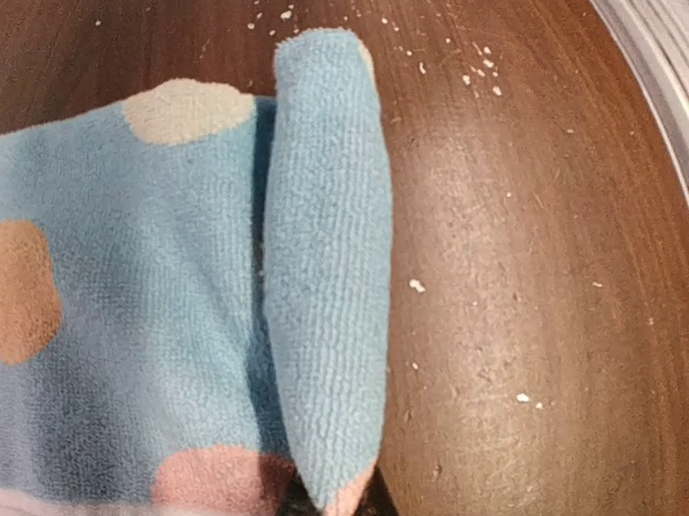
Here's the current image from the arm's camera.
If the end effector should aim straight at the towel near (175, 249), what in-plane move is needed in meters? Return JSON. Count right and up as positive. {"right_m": -0.041, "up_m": 0.054}
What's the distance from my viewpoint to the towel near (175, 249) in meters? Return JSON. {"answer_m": 0.091}
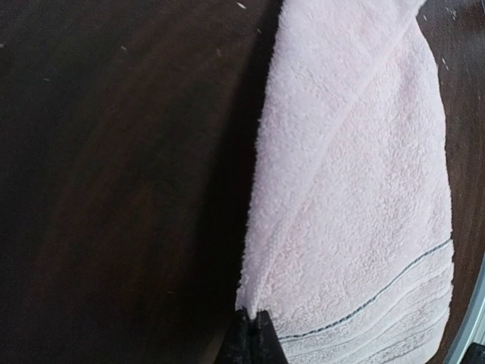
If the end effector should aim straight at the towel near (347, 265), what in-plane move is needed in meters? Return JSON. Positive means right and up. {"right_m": 0.046, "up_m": 0.006}
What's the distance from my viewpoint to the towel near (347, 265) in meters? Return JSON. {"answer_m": 0.114}
